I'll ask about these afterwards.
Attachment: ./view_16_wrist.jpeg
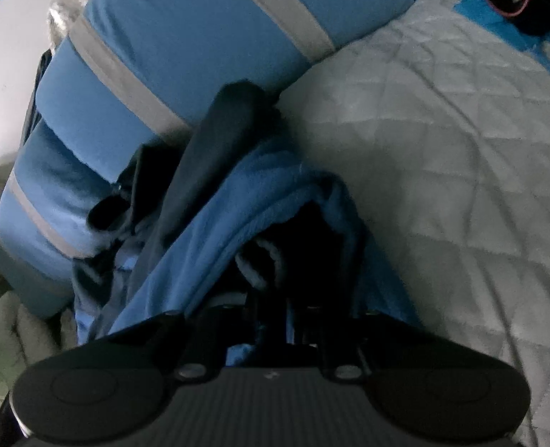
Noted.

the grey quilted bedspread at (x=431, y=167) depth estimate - 6.4 in
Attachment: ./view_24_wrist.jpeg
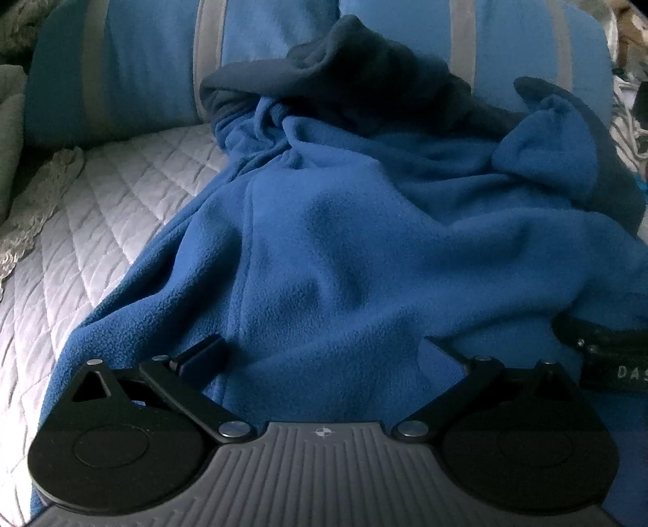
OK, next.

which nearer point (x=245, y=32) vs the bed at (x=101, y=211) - The bed at (x=101, y=211)
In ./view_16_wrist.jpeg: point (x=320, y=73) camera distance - 11.0 in
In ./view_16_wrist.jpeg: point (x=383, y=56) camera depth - 9.0 in
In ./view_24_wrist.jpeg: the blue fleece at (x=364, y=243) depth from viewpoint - 6.3 in
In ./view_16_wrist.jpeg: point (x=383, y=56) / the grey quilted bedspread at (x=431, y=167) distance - 6.1 in
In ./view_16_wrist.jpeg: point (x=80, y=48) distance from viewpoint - 9.5 in
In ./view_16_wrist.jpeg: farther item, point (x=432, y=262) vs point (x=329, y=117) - Point (x=329, y=117)
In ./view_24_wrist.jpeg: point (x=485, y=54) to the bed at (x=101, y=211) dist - 22.5 in
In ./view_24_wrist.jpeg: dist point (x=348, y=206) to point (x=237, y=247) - 2.9 in
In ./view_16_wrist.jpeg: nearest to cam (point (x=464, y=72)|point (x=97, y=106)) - Point (x=464, y=72)
